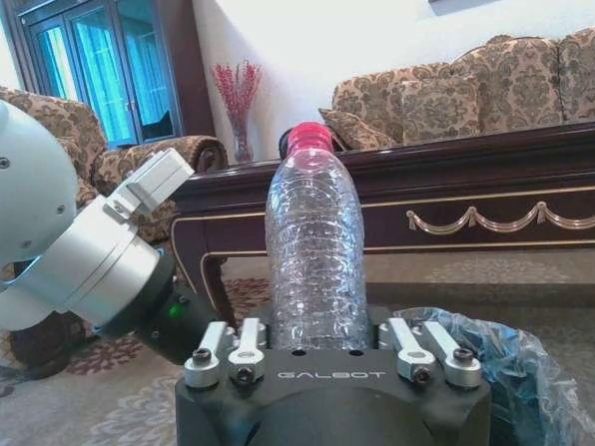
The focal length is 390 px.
Need the farther of the spot at (461, 181) and the spot at (317, 100) from the camera.
1) the spot at (317, 100)
2) the spot at (461, 181)
1
Which of the two, the spot at (109, 88) or the spot at (436, 177), is further from the camera?
1) the spot at (436, 177)
2) the spot at (109, 88)
2
What's the camera depth reading for the spot at (513, 274)?
1) 38 cm
2) 58 cm
3) 139 cm
4) 90 cm
3
Distance from camera to the spot at (110, 53): does it exceed 700 cm?
1) No
2) Yes
1
Estimate the camera's range to the spot at (165, 119).
1) 154 cm
2) 37 cm
3) 313 cm
4) 75 cm
3
